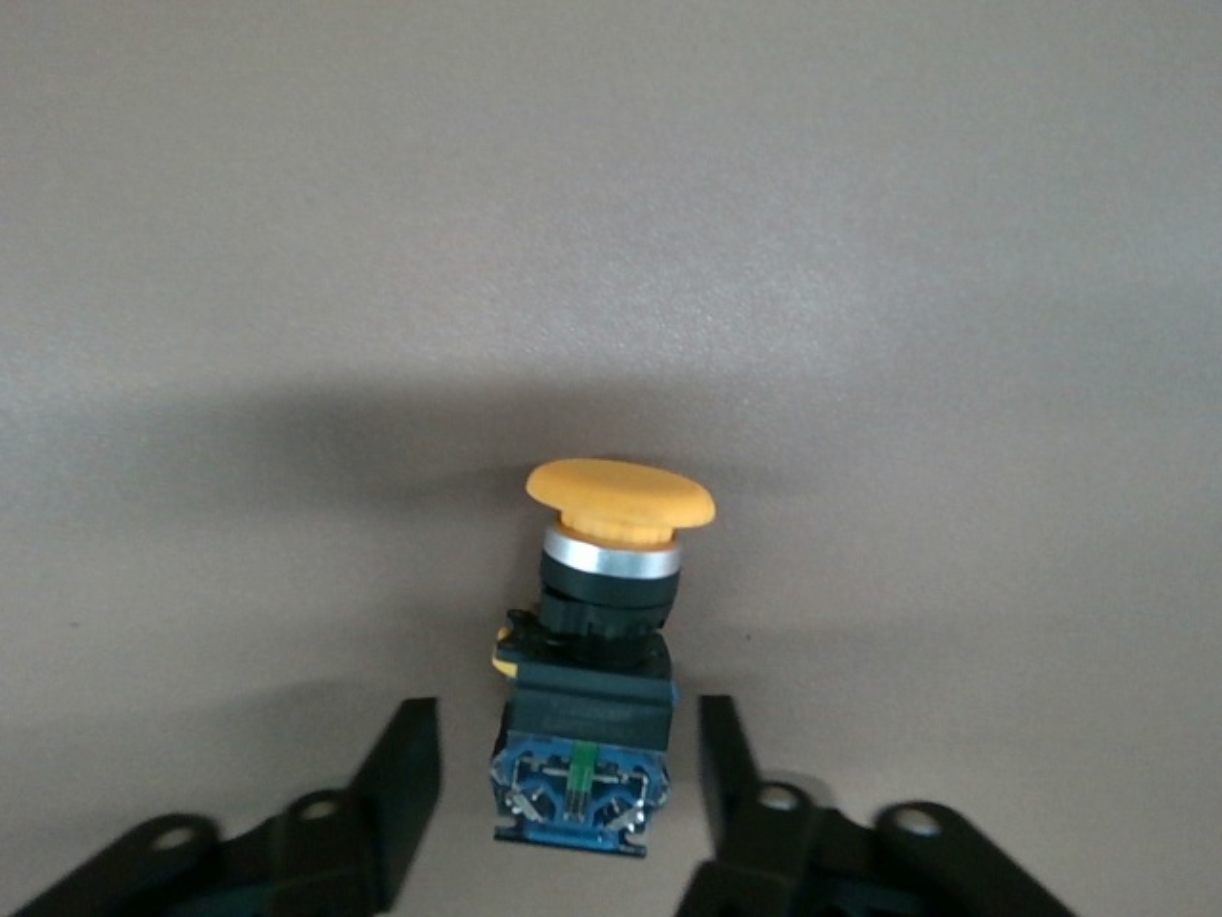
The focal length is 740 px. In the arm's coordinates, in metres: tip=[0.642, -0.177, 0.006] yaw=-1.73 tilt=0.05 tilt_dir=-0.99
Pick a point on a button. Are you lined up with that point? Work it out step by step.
Button: at (594, 660)
Spot straight below the gripper: (566, 730)
Gap right in the image ≈ 0.007 m
Gap up in the image ≈ 0.018 m
Image right, in the arm's axes = (cos(yaw), sin(yaw)) = (cos(-1.73), sin(-1.73)) = (-0.159, -0.987)
Image up, in the arm's axes = (-sin(yaw), cos(yaw)) = (0.987, -0.159)
Move = gap right × image right + gap up × image up = 0.007 × (-0.159, -0.987) + 0.018 × (0.987, -0.159) = (0.017, -0.010) m
Goal = tip + move = (0.642, -0.177) + (0.017, -0.010) = (0.659, -0.187) m
Distance to move = √(0.017² + (-0.010)²) = 0.01972 m
Lined up (within 0.02 m)? 0.01972 < 0.02, so yes
